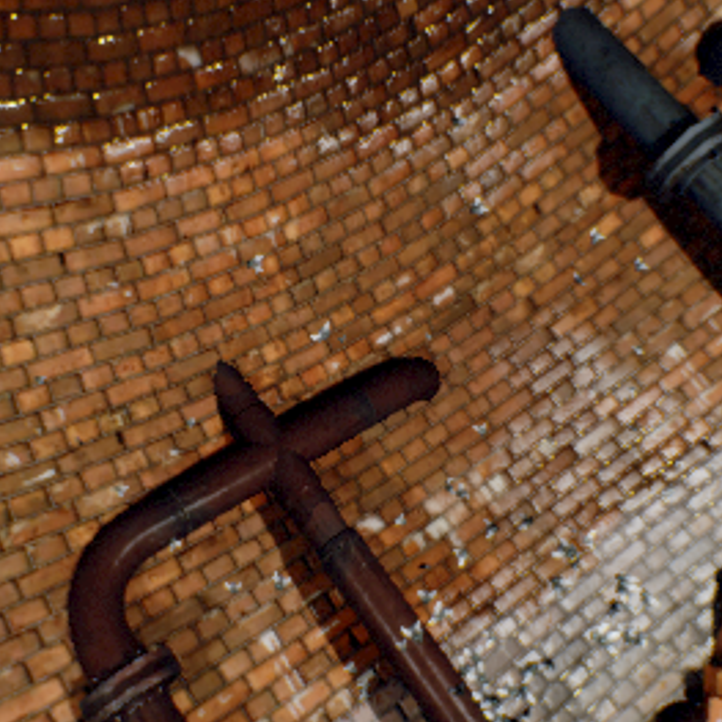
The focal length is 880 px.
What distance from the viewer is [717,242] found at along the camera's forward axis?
4.60 m

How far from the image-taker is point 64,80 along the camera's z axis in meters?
3.10

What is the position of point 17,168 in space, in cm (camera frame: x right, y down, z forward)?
(-122, -68, 311)

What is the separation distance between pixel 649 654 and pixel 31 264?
3.27 meters

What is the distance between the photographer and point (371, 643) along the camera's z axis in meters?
3.84

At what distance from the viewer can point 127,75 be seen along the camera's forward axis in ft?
10.7

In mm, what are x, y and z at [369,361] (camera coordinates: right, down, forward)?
(35, 5, 4292)

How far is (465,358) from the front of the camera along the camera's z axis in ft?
14.7

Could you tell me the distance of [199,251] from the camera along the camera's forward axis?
12.3 ft

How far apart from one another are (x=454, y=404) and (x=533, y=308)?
2.19 feet

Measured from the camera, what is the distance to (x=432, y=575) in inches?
162

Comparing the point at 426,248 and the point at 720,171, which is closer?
the point at 720,171

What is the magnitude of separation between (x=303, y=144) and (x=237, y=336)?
90 centimetres

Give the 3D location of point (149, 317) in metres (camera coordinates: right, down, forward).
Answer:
(-0.89, -0.18, 3.65)

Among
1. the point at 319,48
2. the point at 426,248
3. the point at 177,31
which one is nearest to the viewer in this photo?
the point at 177,31

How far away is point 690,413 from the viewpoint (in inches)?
178

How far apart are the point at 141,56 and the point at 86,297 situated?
0.94 meters

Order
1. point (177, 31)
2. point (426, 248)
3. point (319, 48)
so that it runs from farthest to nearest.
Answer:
point (426, 248) → point (319, 48) → point (177, 31)

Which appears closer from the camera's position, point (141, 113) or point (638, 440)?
point (141, 113)

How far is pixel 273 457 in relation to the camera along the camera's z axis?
3719 millimetres

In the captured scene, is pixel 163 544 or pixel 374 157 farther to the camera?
pixel 374 157

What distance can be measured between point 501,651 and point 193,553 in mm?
1507

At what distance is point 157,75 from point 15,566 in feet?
6.25
